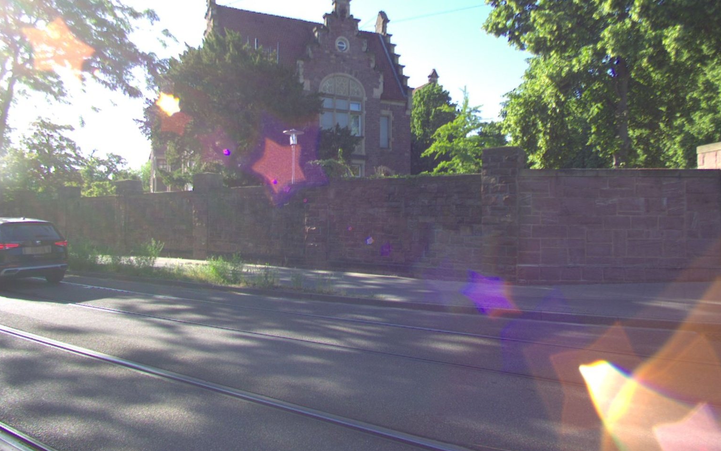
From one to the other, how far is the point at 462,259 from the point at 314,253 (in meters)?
4.02

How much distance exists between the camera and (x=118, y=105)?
70.6ft

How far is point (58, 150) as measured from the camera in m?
43.2

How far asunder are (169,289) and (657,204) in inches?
407

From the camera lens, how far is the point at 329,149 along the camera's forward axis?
2147 cm

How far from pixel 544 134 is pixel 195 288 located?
495 inches

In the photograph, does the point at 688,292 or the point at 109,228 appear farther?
the point at 109,228

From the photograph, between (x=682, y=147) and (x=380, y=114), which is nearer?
(x=682, y=147)

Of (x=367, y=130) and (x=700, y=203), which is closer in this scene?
(x=700, y=203)

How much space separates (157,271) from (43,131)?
138 feet

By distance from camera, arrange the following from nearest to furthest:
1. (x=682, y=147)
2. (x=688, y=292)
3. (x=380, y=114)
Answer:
1. (x=688, y=292)
2. (x=682, y=147)
3. (x=380, y=114)

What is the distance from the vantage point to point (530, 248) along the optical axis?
9830 millimetres

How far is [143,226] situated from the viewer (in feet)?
55.6

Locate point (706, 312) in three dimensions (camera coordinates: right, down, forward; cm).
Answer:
(494, 121, 728)

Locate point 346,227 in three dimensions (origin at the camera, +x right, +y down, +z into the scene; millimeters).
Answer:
(-383, 47, 12174)

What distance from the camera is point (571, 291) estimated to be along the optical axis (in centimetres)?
905

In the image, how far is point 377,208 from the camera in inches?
460

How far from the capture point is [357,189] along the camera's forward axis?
11957mm

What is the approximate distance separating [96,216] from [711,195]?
65.3 ft

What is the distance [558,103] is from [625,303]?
10.2 meters

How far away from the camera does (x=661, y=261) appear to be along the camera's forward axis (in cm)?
998

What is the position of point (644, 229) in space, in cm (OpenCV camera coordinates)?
(563, 7, 995)

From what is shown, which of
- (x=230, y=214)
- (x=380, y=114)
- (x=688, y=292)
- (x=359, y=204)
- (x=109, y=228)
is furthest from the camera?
(x=380, y=114)
